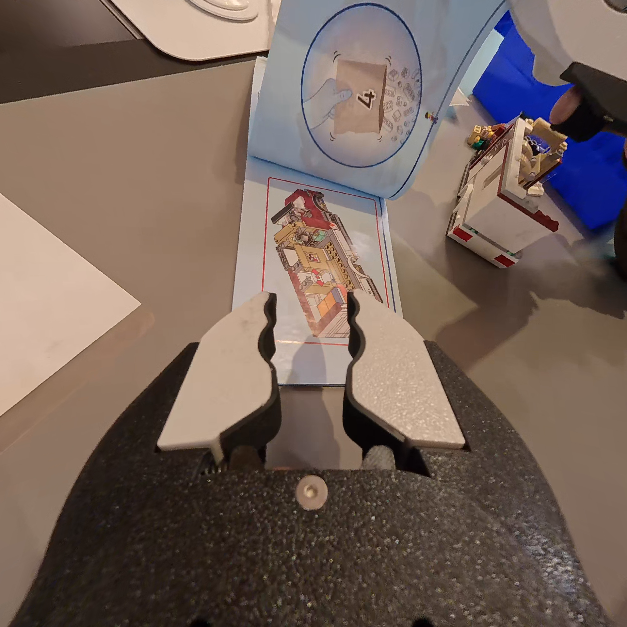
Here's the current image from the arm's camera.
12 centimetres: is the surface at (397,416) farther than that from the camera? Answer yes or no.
no

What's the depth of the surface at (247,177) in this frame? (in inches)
8.3 inches

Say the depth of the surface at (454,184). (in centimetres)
29.7 centimetres

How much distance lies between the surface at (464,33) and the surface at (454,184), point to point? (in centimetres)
15.2 centimetres

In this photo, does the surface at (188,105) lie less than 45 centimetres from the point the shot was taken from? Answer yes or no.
yes

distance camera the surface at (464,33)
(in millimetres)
163 millimetres

